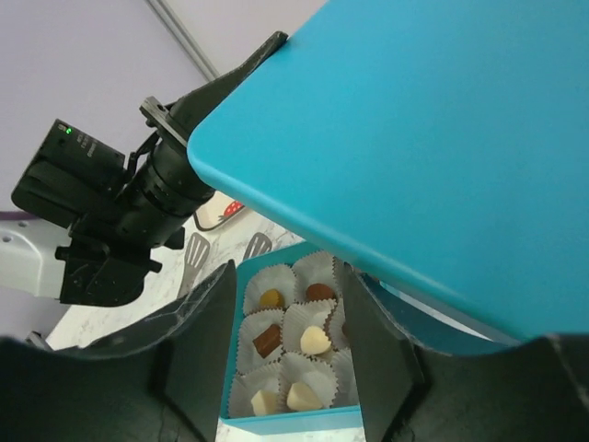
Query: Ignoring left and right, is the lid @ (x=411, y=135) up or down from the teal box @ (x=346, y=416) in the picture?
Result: Up.
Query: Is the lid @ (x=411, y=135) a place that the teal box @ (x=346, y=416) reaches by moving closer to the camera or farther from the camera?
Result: Closer.
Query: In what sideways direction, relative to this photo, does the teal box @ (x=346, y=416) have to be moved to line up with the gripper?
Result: Left.
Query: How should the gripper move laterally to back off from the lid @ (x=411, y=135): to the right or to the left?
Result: Left.
